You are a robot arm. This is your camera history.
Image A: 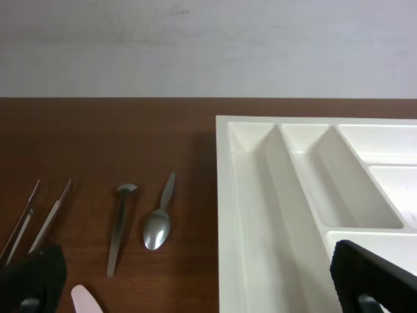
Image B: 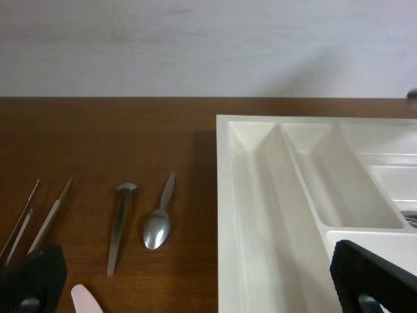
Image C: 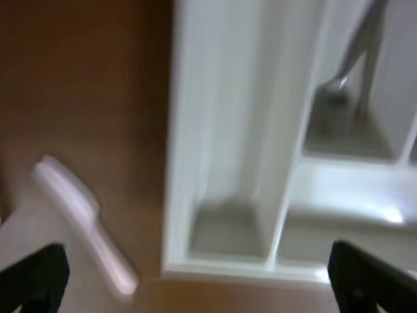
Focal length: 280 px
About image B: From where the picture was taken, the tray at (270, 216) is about 0.34m away.
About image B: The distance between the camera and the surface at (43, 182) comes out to 0.37m.
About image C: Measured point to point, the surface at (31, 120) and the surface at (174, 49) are 0.14m apart.
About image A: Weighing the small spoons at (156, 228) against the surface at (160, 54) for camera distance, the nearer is the small spoons at (156, 228).
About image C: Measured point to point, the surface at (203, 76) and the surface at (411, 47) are 0.15m apart.
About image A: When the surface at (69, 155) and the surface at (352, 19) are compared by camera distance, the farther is the surface at (352, 19).
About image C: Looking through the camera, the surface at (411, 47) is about 0.20m away.
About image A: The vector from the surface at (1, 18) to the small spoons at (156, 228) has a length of 0.53m.
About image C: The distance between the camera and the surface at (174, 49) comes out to 0.22m.
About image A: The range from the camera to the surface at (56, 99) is 0.60m.
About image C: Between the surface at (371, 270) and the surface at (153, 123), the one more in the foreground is the surface at (371, 270).
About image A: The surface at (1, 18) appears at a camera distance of 0.53m.
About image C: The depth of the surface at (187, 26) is 0.18m.
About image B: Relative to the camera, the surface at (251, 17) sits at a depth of 0.54m.
